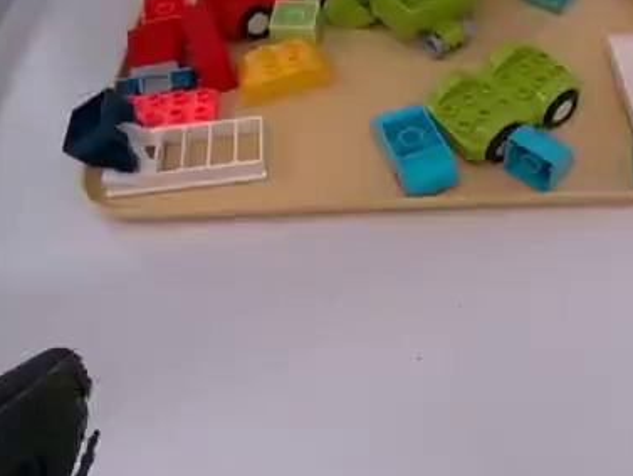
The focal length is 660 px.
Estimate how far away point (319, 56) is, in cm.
45.4
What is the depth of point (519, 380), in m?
0.322
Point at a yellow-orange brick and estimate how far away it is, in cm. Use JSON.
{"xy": [287, 71], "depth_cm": 43.7}
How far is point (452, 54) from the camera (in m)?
0.472
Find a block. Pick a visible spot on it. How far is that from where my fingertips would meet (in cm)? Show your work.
Where the fingertips would meet: pixel (403, 382), depth ≈ 9.5 cm
Block: pixel (413, 152), depth ≈ 39.0 cm
Ahead = object depth − fingertip depth = 39.0 − 9.5 = 29.5 cm
Right of the fingertips ≈ 0.8 cm
Down from the fingertips ≈ -2.8 cm
Total distance = √(ahead² + right² + down²) = √(29.5² + 0.8² + (-2.8)²) = 29.6 cm
